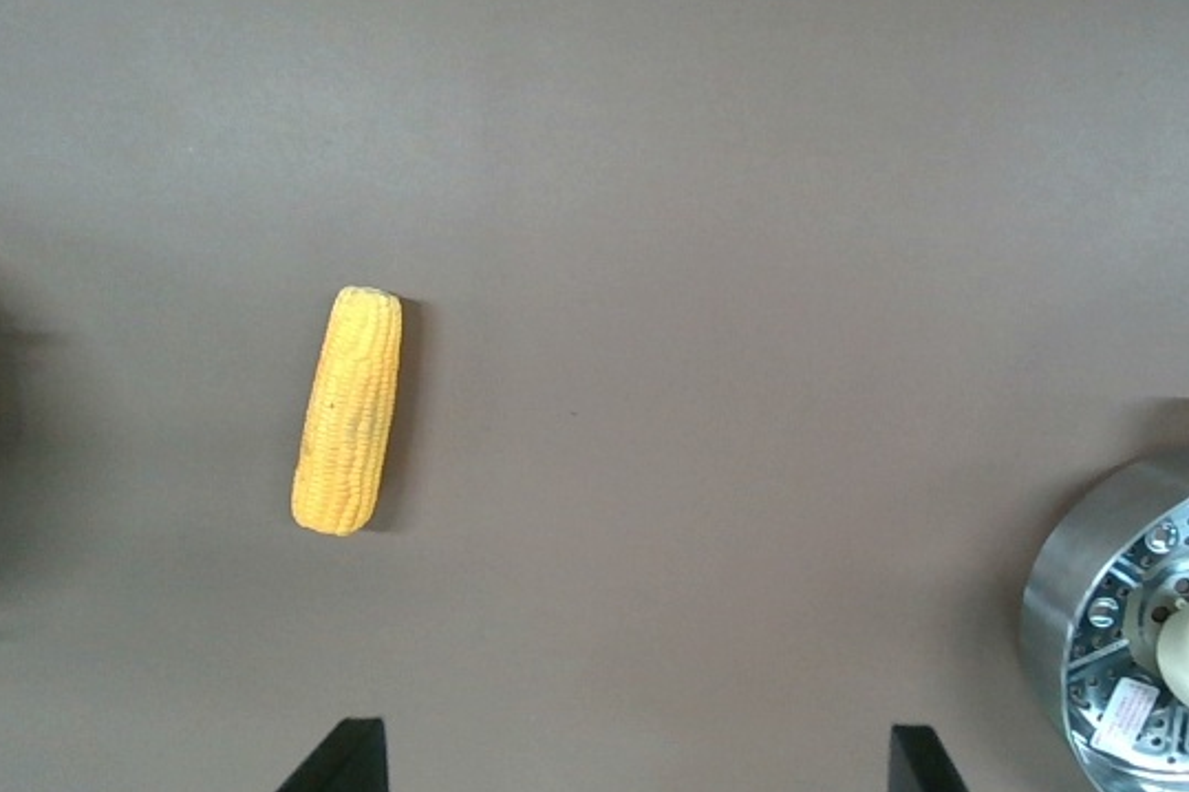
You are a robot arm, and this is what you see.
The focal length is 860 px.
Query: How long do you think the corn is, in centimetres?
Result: Approximately 14.9cm.
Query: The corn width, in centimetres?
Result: Roughly 4.6cm.
